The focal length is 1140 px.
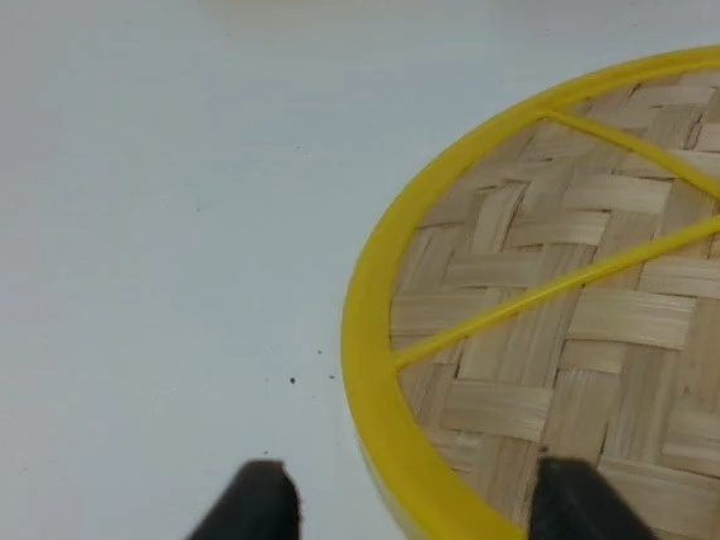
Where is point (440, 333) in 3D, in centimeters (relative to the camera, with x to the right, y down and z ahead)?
(2.1, 1.7, 30.6)

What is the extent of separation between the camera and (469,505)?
0.27 m

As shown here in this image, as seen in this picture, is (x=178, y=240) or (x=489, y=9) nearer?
(x=178, y=240)

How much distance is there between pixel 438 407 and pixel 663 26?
21.2 cm

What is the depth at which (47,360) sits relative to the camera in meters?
0.36

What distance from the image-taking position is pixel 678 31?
42.7 centimetres

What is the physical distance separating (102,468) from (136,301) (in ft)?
0.22

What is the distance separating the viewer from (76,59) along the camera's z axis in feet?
1.63

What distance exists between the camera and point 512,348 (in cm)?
29.4

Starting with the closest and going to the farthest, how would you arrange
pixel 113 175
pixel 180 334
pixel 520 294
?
1. pixel 520 294
2. pixel 180 334
3. pixel 113 175

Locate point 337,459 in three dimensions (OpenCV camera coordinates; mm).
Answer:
(-6, 51, 308)

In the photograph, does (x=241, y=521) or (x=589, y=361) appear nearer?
(x=241, y=521)

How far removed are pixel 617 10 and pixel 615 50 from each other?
27 mm

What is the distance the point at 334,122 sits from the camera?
1.397ft

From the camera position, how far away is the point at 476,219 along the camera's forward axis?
0.34 meters

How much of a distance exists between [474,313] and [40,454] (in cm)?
13.0

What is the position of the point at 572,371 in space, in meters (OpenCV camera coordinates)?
(0.053, 0.025, 0.283)

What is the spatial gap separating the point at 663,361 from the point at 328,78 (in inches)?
8.48

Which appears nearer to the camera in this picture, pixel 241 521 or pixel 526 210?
pixel 241 521

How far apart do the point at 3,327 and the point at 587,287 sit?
0.19 meters

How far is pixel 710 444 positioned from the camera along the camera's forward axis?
0.852 ft

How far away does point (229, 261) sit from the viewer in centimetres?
37.7

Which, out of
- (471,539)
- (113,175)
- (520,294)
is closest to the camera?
(471,539)
